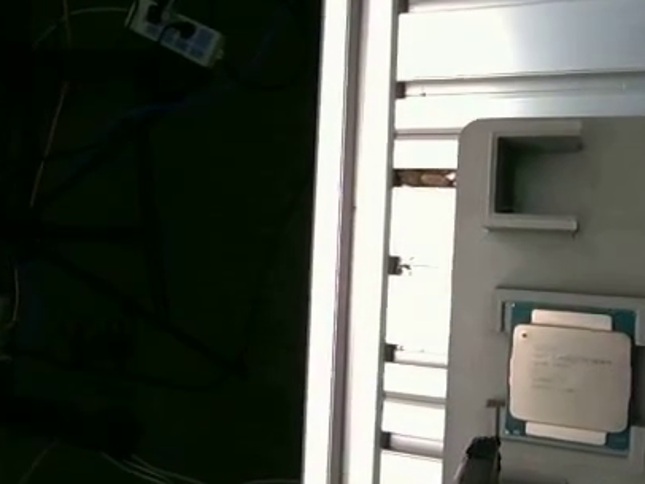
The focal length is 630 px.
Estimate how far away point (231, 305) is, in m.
1.365
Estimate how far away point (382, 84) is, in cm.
29.6
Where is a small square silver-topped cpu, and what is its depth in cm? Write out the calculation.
Position in the image: (571, 373)
Edge pixels: (566, 426), (574, 328)
Size in pixels = √((574 - 566)² + (426 - 328)²) = 98 px
Actual size ≈ 3.9 cm
Depth = focal length × actual size / size in pixels = 630 × 3.9 / 98 = 25.1 cm
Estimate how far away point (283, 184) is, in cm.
130.5
